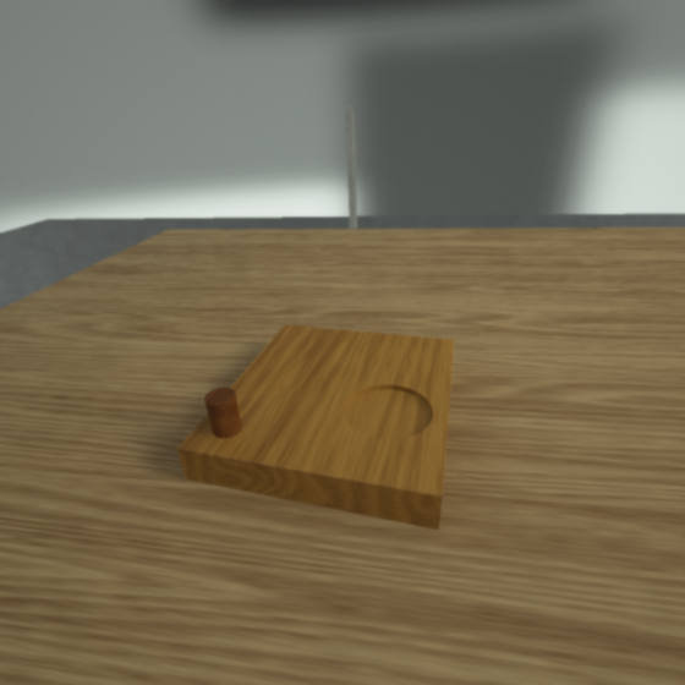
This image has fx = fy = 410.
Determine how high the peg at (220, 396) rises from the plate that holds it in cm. 2.2 cm
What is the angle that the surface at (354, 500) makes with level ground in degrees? 90 degrees
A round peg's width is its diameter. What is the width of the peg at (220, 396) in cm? 1.6 cm
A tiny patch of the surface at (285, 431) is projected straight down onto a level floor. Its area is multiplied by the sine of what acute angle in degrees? 90 degrees
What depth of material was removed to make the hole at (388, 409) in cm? 0.4 cm
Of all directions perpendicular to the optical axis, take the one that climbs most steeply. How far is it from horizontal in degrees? 61 degrees
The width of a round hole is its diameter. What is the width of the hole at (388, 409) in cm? 4.9 cm
